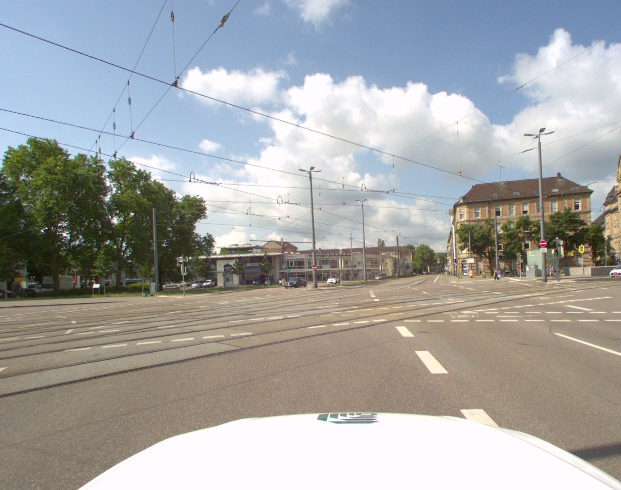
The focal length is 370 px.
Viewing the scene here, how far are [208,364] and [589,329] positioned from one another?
342 inches

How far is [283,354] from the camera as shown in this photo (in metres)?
6.78

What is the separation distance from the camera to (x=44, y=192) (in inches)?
1832

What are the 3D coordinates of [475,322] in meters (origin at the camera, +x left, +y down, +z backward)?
(-4.68, 2.14, -9.84)

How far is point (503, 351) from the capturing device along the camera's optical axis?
20.6 ft

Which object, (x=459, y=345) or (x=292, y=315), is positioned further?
(x=292, y=315)

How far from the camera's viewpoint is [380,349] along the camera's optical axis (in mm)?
6907

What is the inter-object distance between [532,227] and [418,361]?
72.6m

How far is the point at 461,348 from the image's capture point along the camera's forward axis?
21.8ft

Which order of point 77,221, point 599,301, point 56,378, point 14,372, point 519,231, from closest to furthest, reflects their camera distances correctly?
point 56,378, point 14,372, point 599,301, point 77,221, point 519,231

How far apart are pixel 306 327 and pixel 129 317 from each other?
970 centimetres

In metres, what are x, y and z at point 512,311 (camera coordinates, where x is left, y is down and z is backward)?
(-6.96, 2.25, -11.93)

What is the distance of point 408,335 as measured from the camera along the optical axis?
8.22 metres

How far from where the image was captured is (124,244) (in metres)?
58.1

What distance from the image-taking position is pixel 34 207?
1841 inches

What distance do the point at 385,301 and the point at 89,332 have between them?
476 inches

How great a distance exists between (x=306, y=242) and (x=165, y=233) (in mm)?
24904

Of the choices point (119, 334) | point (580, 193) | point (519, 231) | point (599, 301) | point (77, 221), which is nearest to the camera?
point (119, 334)

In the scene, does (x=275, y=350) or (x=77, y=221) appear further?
(x=77, y=221)

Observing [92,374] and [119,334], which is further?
[119,334]

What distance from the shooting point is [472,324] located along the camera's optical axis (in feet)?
30.9

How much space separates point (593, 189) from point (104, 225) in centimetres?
8278

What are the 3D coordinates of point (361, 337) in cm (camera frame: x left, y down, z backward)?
(-119, 208, -814)
